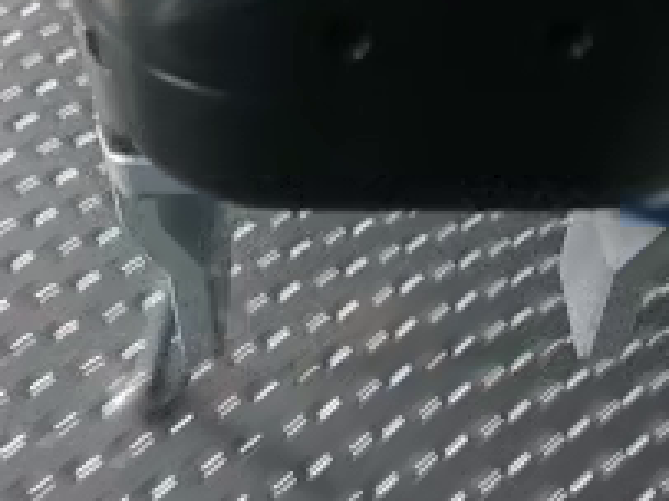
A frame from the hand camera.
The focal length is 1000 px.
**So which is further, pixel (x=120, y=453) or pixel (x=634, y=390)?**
pixel (x=634, y=390)

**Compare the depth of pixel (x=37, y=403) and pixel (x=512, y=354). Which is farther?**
pixel (x=512, y=354)

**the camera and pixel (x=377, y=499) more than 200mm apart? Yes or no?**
Yes

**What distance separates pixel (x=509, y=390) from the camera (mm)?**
316

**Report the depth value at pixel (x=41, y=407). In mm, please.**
265

